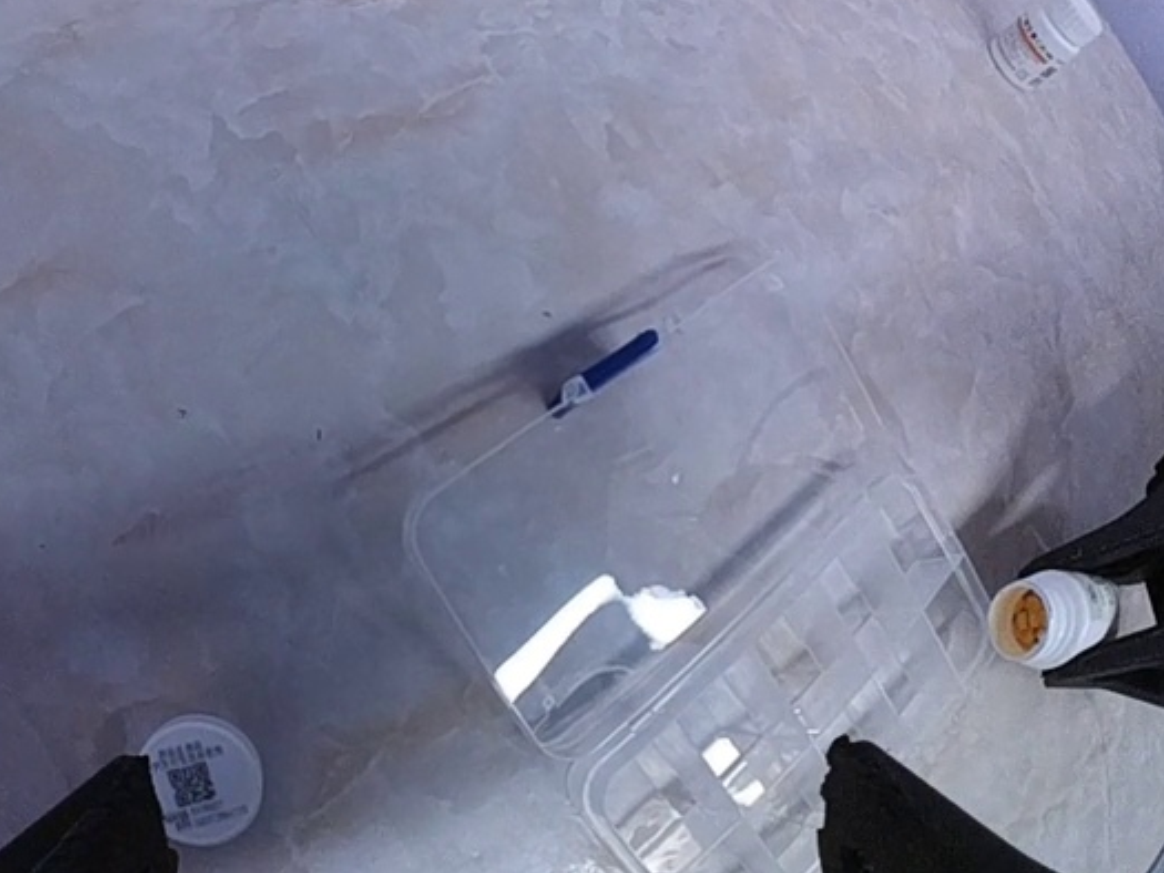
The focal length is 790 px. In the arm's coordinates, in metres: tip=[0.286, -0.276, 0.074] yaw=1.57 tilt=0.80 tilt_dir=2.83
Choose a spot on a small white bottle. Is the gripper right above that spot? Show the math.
Small white bottle: at (1045, 38)
Where the gripper would land: (398, 746)
Error right in the image ≈ 0.297 m
Error up in the image ≈ 0.272 m
Image right, in the arm's axes = (cos(yaw), sin(yaw)) = (cos(1.57), sin(1.57)) = (0.001, 1.000)
Image up, in the arm's axes = (-sin(yaw), cos(yaw)) = (-1.000, 0.001)
Move = error right × image right + error up × image up = 0.297 × (0.001, 1.000) + 0.272 × (-1.000, 0.001) = (-0.272, 0.297) m
Goal = tip + move = (0.286, -0.276) + (-0.272, 0.297) = (0.014, 0.021) m
Length of the move = √((-0.272)² + 0.297²) = 0.403 m
Lined up (within 0.02 m)? 0.403 ≥ 0.02, so no
